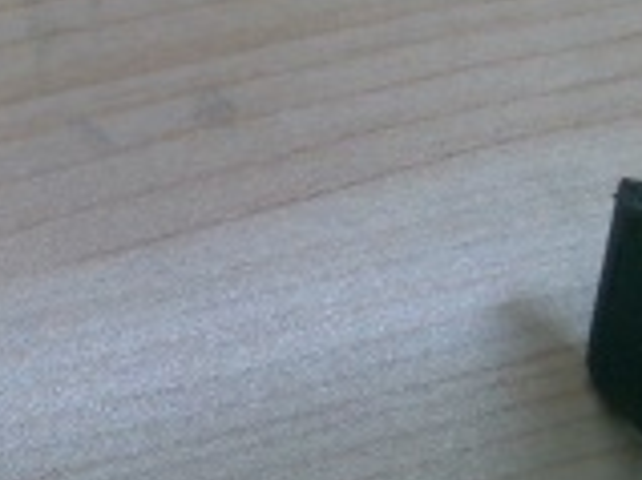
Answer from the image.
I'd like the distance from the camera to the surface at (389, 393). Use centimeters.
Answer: 10.9
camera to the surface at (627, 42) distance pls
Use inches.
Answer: 5.3
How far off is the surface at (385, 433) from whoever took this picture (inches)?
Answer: 4.2
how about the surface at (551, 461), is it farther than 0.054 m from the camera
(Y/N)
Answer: Y.
